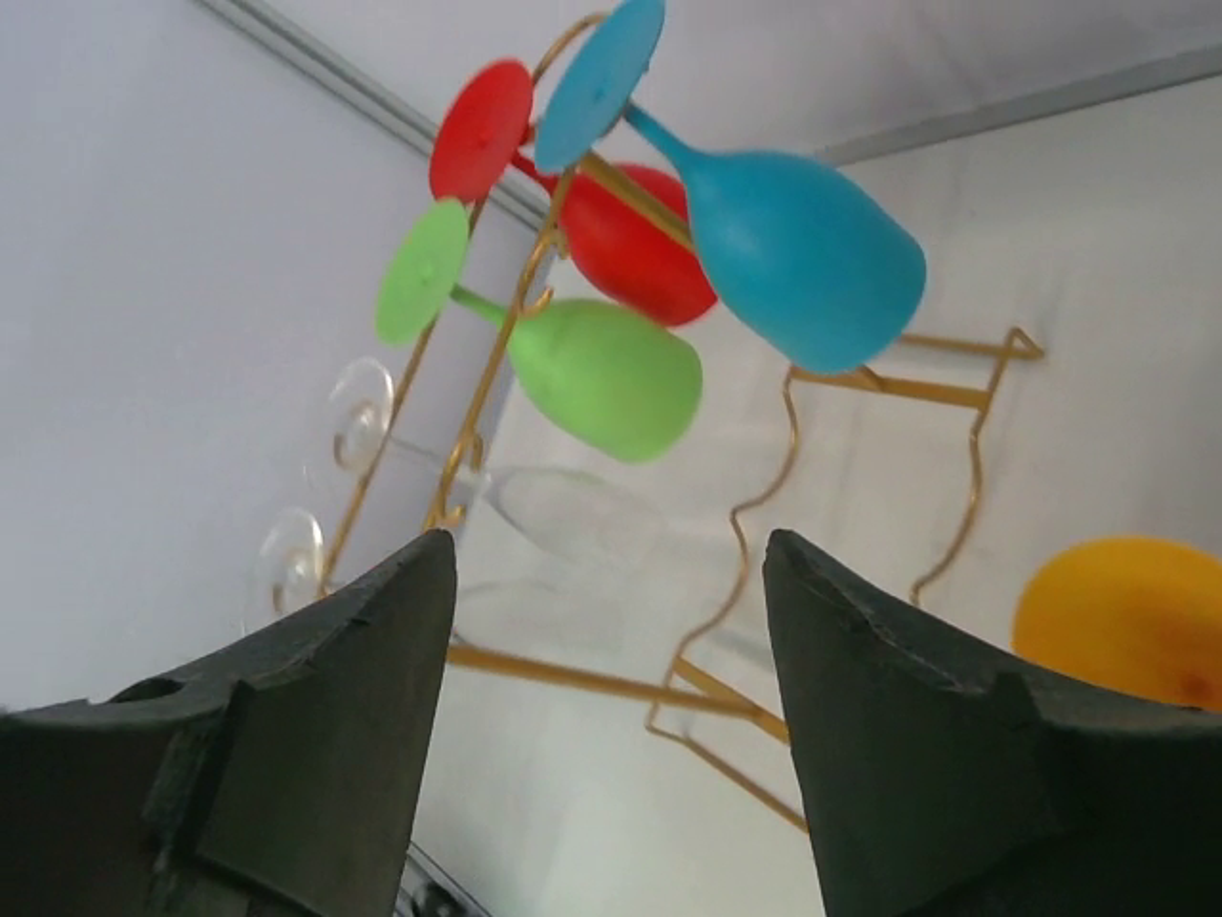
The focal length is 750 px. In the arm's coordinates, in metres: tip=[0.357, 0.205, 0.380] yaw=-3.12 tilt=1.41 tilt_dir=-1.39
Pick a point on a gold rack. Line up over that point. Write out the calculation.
Gold rack: pixel (579, 679)
Going straight down, the gripper lands at: (1102, 710)
Error right in the picture ~ -0.188 m
Error up in the picture ~ 0.016 m
Picture right, in the arm's axes = (cos(yaw), sin(yaw)) = (cos(-3.12), sin(-3.12)) = (-1.000, -0.022)
Picture up, in the arm's axes = (-sin(yaw), cos(yaw)) = (0.022, -1.000)
Move = error right * picture right + error up * picture up = -0.188 * (-1.000, -0.022) + 0.016 * (0.022, -1.000) = (0.188, -0.012) m
Target = tip + move = (0.357, 0.205) + (0.188, -0.012) = (0.545, 0.193) m
Length of the move = sqrt(0.188**2 + (-0.012)**2) = 0.188 m
Lined up before moving (within 0.02 m)? 0.188 >= 0.02, so no
